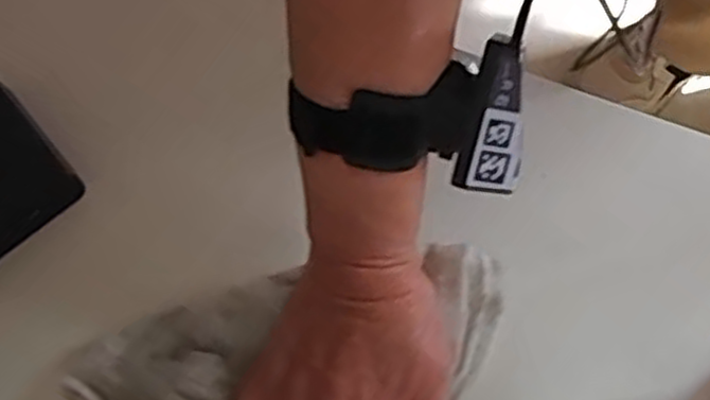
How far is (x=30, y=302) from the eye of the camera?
47.6 cm

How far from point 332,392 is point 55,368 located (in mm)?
152

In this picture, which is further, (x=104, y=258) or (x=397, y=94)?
(x=104, y=258)

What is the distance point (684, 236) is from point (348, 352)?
202 mm

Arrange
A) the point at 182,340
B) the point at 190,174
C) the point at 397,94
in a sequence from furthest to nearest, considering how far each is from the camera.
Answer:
the point at 190,174 > the point at 182,340 > the point at 397,94

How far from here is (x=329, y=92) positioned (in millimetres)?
330

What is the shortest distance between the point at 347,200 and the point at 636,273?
182 mm

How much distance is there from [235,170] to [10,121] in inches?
5.16

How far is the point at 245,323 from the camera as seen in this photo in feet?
1.424

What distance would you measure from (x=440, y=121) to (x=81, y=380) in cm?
22.8

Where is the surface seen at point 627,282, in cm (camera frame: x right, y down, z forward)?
(15.2, 4.6, 43.1)

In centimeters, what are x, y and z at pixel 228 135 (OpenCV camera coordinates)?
(-7.4, -4.0, 49.8)

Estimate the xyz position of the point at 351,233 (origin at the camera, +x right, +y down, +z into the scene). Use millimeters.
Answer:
(0, 15, 365)

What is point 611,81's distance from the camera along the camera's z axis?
0.846m

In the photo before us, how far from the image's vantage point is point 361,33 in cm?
31.1

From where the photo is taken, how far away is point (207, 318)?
43.9cm

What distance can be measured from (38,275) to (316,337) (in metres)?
0.185

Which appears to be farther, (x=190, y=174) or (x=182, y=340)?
(x=190, y=174)

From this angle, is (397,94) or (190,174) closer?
(397,94)

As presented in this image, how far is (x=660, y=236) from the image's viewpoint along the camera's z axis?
1.437ft

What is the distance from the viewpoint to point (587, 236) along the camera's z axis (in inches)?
17.62

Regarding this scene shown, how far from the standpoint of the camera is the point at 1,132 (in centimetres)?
49.6

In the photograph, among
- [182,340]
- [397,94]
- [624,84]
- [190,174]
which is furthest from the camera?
[624,84]
